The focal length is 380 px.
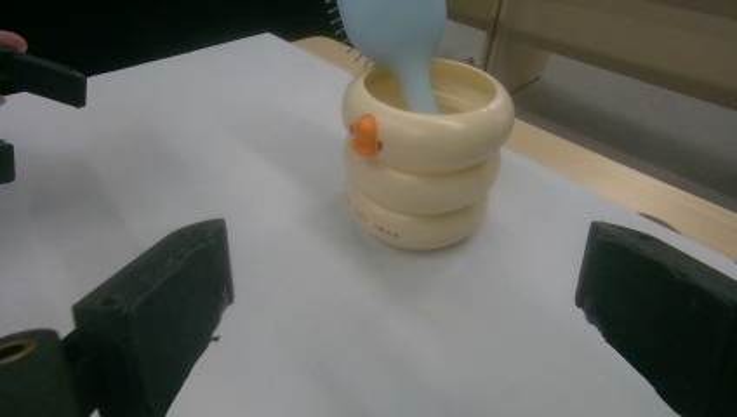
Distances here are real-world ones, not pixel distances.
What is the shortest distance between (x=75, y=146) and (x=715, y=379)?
1.413 feet

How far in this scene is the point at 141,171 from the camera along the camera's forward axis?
0.315 metres

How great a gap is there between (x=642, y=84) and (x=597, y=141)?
76.8 centimetres

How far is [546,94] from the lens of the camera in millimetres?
1957

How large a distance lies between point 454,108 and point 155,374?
247mm

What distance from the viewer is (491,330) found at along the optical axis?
21.3 centimetres

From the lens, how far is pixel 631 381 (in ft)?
0.633

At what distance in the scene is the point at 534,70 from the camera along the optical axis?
2005mm

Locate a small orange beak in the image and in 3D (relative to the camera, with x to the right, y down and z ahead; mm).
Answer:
(365, 134), at (-1, -40, 200)

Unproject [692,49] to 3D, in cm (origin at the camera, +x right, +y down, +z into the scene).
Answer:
(103.7, -51.1, 119.4)

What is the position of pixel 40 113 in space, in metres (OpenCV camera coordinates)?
(-0.328, -0.097, 0.377)

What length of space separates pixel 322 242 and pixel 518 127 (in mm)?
277

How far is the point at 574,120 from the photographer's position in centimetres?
177.5

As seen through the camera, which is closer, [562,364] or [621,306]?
[621,306]

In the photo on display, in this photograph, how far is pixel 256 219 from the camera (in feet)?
0.902

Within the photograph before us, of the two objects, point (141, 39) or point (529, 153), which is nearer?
point (529, 153)

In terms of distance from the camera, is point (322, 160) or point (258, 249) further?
point (322, 160)

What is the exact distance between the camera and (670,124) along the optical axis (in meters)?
1.790
